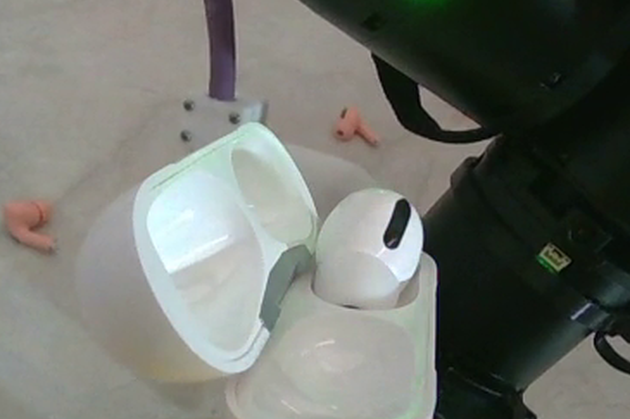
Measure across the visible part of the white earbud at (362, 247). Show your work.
Actual size ≈ 1.4 cm
Edges: (320, 237), (417, 261)
Apparent size = √((417 - 320)² + (261 - 237)²) = 100 px
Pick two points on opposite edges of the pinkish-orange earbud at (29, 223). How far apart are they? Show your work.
Actual size ≈ 2.3 cm
Edges: (29, 200), (29, 247)
Apparent size = 247 - 200 = 47 px
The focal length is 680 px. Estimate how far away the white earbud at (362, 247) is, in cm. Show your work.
Depth = focal length · actual size / apparent size = 680 · 1.4 / 100 = 9.5 cm
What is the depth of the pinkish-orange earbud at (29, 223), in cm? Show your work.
Depth = focal length · actual size / apparent size = 680 · 2.3 / 47 = 33.3 cm
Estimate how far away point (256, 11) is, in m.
0.521
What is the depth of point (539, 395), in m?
0.338
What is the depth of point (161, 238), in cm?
6.6
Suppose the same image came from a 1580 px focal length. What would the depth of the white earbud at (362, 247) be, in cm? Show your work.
Depth = focal length · actual size / apparent size = 1580 · 1.4 / 100 = 22.1 cm
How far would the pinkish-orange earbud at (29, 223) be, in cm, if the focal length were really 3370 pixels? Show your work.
Depth = focal length · actual size / apparent size = 3370 · 2.3 / 47 = 164.9 cm
